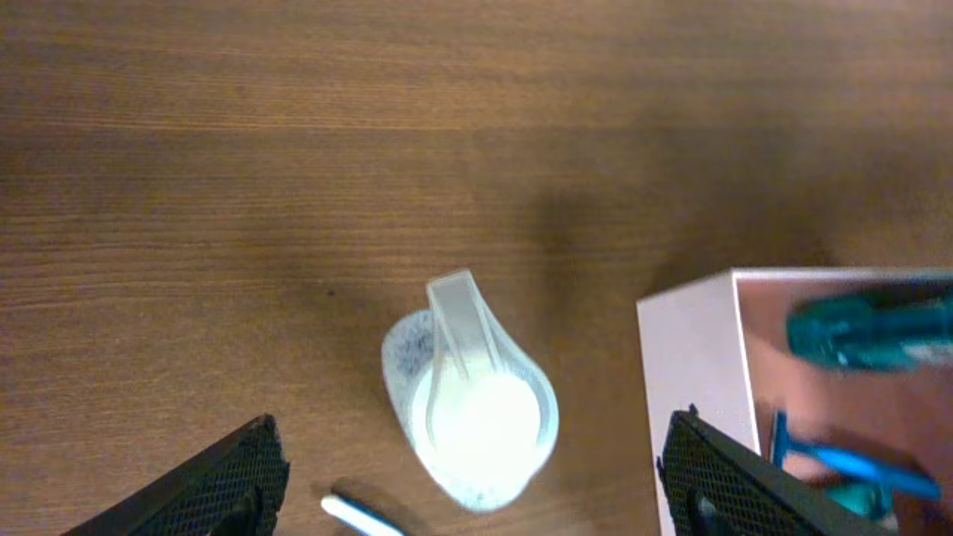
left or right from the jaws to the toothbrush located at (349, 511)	left
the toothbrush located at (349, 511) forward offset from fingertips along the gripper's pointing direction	4.0 inches
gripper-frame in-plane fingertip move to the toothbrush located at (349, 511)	2.7 inches left / 6.1 inches down
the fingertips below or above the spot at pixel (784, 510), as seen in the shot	above
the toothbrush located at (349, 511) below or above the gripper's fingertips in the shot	below
